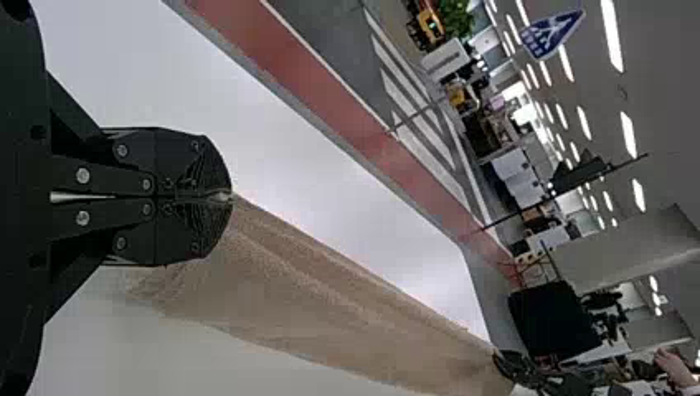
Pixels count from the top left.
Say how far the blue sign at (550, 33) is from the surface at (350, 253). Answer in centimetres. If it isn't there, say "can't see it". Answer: 336.9
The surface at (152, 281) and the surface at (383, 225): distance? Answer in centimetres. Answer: 52.5
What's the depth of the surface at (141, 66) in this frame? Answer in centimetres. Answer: 44.2
